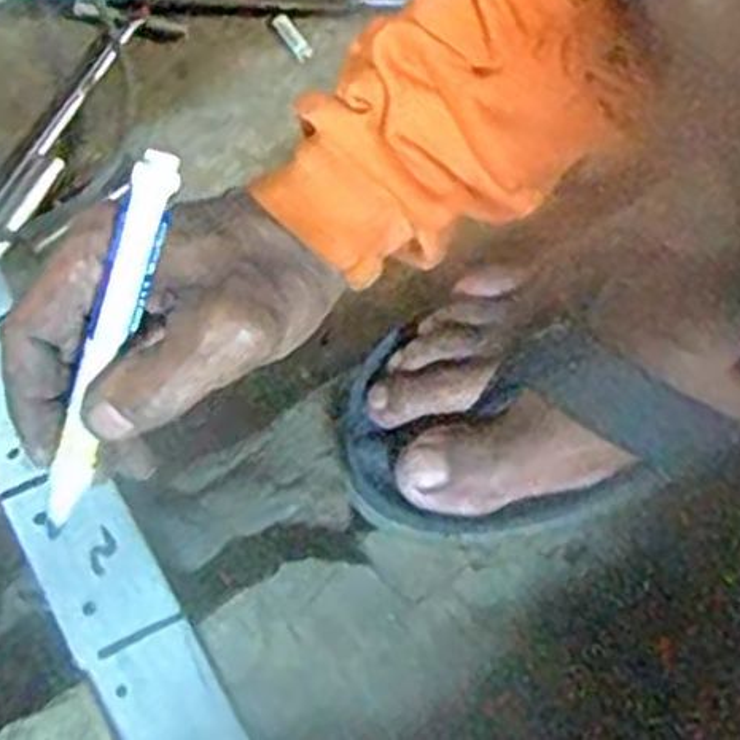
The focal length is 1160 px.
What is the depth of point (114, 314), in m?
0.370
